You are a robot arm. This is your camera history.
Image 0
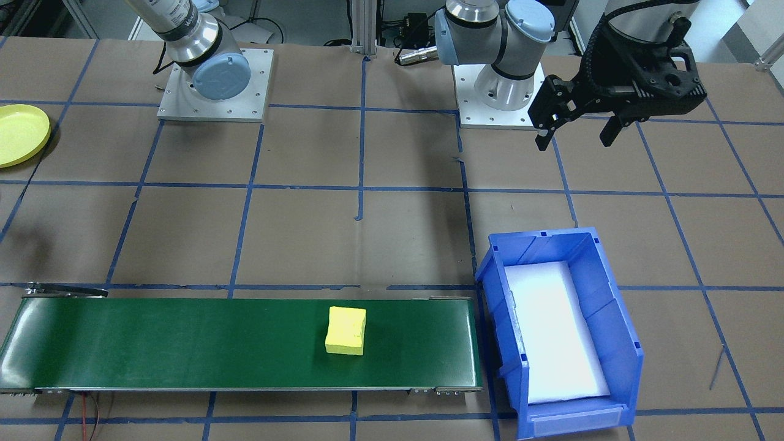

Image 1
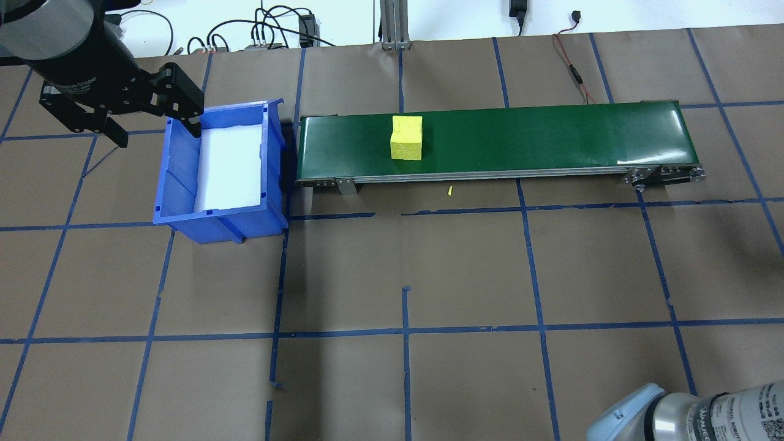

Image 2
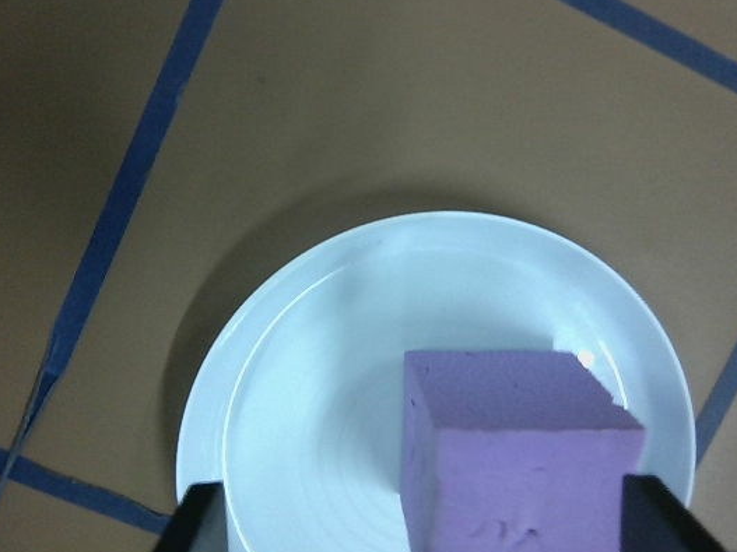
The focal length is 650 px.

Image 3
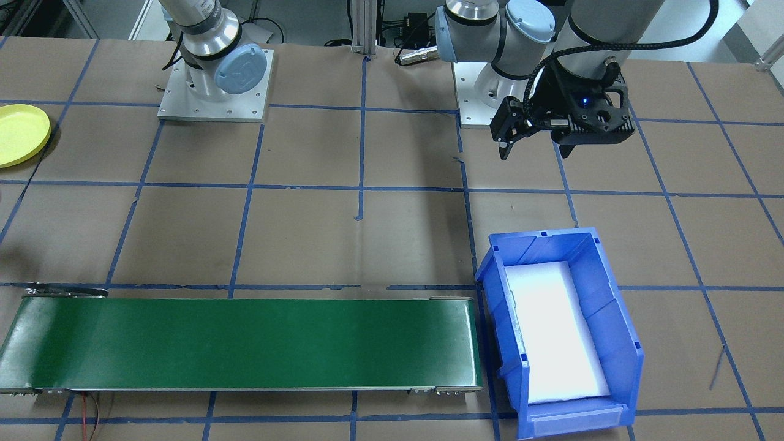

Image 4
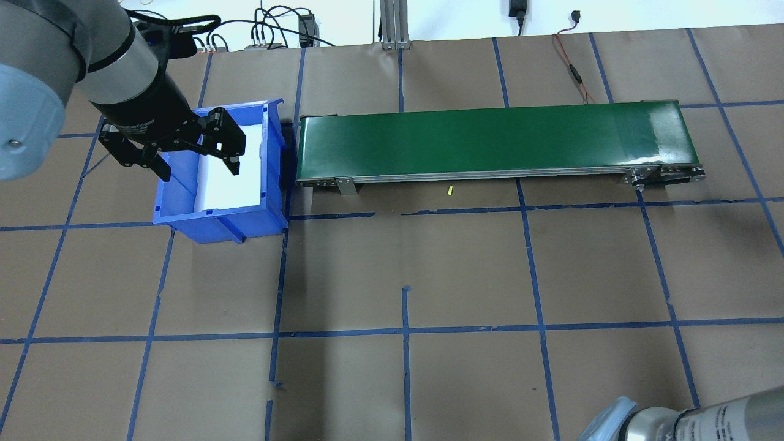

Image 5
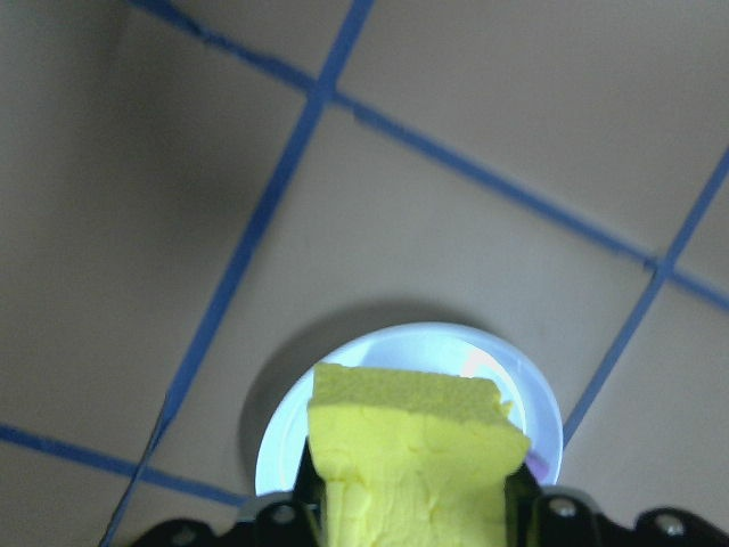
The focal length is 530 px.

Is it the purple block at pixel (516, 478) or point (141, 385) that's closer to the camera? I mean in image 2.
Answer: the purple block at pixel (516, 478)
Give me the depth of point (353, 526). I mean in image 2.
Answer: around 25.6 centimetres
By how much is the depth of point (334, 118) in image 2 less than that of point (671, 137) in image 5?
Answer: 8.2 centimetres
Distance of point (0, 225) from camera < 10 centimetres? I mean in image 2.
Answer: no
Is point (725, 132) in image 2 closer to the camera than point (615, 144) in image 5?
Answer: yes
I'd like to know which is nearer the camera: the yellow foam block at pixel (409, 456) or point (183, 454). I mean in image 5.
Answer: the yellow foam block at pixel (409, 456)
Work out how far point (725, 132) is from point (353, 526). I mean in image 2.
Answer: around 21.0 centimetres
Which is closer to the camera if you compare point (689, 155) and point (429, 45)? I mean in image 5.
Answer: point (429, 45)
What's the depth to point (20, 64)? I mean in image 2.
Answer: around 22.6 centimetres
